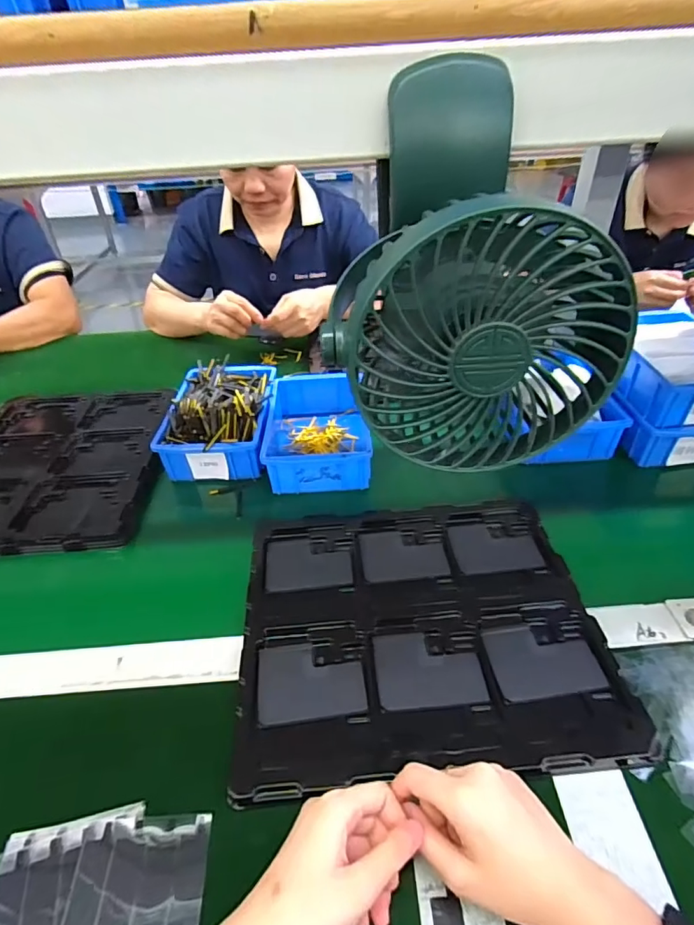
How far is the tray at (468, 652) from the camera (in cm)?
46.8
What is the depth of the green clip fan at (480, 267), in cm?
21.7
